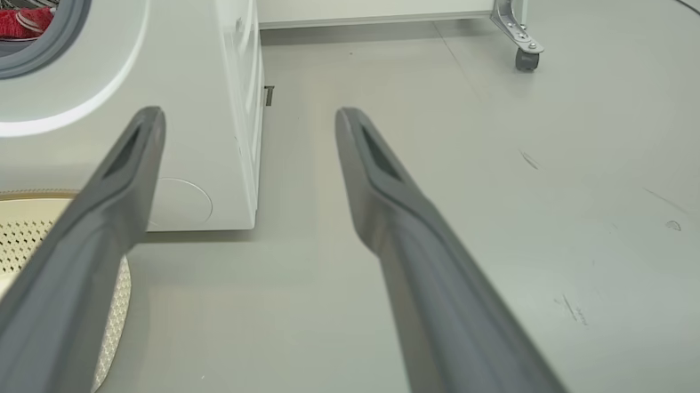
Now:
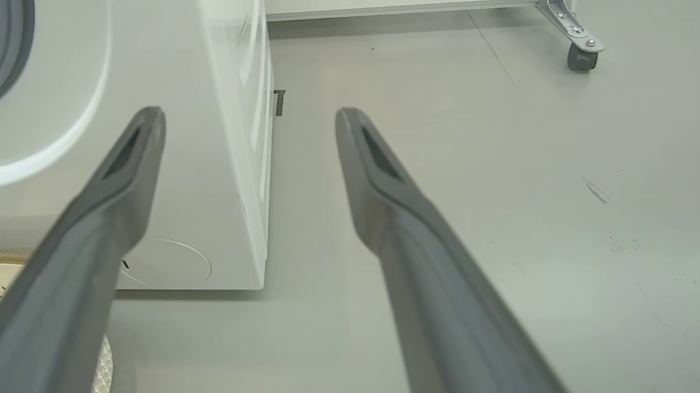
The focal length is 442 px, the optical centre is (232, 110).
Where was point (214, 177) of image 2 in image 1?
[218, 124]
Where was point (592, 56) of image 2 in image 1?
[534, 57]
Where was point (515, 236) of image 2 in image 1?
[462, 195]
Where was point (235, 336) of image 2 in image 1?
[231, 269]
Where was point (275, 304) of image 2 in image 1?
[264, 244]
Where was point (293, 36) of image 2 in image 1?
[283, 43]
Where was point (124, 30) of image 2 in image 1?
[158, 3]
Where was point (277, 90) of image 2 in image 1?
[267, 85]
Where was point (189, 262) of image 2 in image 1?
[194, 205]
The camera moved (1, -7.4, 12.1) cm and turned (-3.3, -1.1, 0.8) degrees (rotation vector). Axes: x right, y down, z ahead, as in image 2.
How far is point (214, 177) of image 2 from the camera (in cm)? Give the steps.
Same point in image 1: (218, 124)
Lens distortion: small
Corrected for the turn = (218, 124) rotated by (3.3, 1.1, -0.8) degrees = (227, 99)
Disparity in y = 99 - 177 = -78 px
Pixels from centre = 99 - 110 = -11 px
Depth = (focal length * move down - pixels from centre * move ahead) / disparity = (442 * (-7.4) - (-11) * 12.1) / (-78) = (-3270.8 - (-133.1)) / (-78) = -3137.7 / (-78) = 40.2 cm
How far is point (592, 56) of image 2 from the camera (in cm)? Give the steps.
Same point in image 1: (534, 57)
Lens distortion: too large to triangulate
Estimated depth: about 75.1 cm
